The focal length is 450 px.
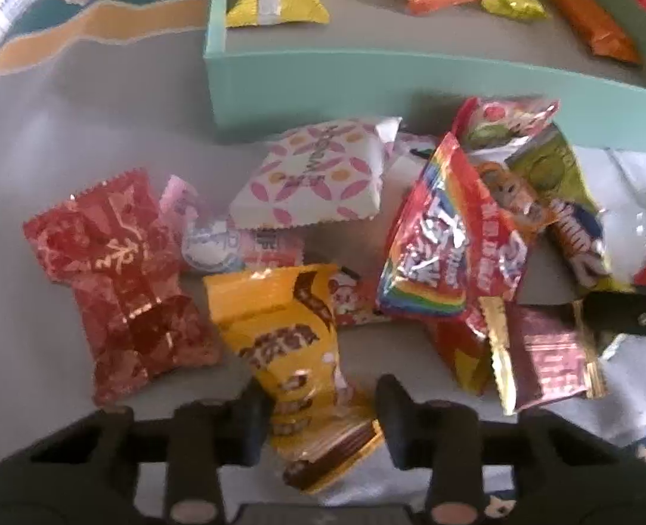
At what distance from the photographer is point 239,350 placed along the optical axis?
0.121 meters

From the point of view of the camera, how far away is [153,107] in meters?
0.238

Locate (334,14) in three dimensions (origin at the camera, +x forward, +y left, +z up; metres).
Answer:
(0.294, -0.009, 0.185)

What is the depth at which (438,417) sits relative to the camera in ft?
0.313

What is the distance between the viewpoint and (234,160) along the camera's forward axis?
0.222m

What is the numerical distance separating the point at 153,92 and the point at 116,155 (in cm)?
5.3

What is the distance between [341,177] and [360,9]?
0.205 meters

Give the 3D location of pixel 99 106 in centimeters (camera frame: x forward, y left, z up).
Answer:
(23.6, 13.7, 9.7)

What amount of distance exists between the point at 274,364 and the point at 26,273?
14.6cm

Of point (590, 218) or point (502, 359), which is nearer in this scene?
point (502, 359)

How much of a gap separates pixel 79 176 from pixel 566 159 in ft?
0.861

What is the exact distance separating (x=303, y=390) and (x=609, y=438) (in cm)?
15.6

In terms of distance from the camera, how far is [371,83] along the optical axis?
204mm

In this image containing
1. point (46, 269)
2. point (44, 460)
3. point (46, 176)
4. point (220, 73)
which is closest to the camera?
point (44, 460)

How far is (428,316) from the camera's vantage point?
161 millimetres

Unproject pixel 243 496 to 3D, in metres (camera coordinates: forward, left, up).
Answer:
(0.147, 0.030, -0.087)

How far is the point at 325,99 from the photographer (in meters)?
0.211

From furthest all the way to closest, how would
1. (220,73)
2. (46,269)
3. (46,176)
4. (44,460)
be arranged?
(46,176)
(220,73)
(46,269)
(44,460)

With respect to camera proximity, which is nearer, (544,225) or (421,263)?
(421,263)

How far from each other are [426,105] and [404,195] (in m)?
0.080

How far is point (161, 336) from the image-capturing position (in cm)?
16.3

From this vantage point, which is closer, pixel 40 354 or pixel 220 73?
pixel 40 354

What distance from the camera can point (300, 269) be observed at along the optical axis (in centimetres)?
13.8
